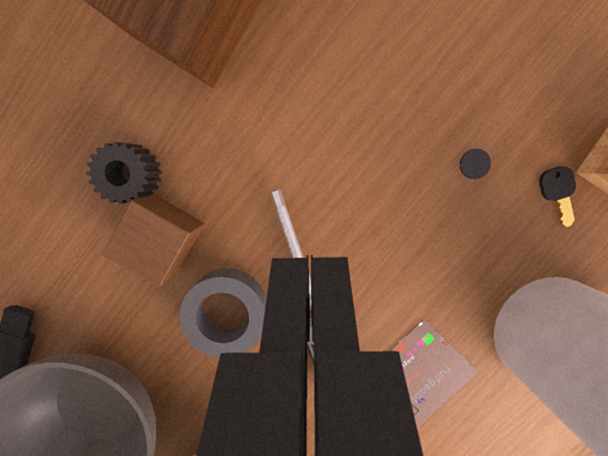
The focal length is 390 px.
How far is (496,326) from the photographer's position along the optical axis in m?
0.254

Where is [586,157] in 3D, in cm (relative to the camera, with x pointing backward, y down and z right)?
(-23.7, -4.3, 17.2)

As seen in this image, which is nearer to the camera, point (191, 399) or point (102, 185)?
point (102, 185)

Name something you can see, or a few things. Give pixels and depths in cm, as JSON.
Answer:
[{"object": "gear", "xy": [113, 174], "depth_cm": 22.4}, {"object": "coin", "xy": [475, 164], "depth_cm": 23.6}, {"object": "key", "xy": [559, 191], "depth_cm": 23.8}, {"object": "plug", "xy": [15, 339], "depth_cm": 24.1}, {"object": "cube", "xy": [153, 238], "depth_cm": 20.7}, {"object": "card", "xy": [431, 369], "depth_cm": 26.0}]

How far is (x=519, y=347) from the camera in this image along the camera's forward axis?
0.745 feet

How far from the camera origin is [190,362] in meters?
0.257

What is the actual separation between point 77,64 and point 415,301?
0.250 m

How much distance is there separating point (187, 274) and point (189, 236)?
4.5cm

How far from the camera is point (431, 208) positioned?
24.2cm

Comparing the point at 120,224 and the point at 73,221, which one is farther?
the point at 73,221

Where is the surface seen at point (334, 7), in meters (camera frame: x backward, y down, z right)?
(-0.222, -0.126, 0.018)

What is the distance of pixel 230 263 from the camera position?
9.69 inches

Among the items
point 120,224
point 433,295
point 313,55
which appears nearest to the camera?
point 120,224

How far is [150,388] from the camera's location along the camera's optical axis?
0.260m

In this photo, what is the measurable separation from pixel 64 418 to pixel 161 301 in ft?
0.342

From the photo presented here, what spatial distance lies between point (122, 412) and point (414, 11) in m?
0.310

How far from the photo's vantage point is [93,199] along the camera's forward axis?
0.238 m

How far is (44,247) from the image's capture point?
0.796ft
